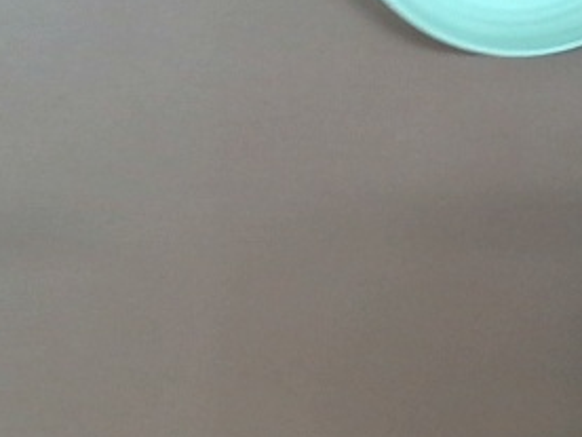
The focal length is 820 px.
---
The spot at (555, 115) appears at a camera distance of 18 inches.
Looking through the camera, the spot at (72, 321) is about 20 inches away.
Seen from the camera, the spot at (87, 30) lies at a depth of 18 inches.
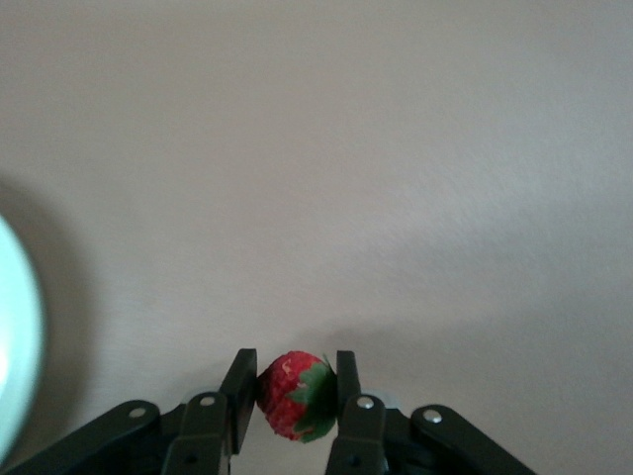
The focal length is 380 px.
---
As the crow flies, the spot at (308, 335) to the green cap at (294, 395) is 3 inches.
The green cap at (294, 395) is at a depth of 5 inches.
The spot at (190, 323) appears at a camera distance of 8 inches.
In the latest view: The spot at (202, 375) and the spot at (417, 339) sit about 5 inches from each other.
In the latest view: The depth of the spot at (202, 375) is 8 inches.
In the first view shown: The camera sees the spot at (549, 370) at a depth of 19 inches.
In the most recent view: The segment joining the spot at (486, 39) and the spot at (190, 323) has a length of 10 inches.
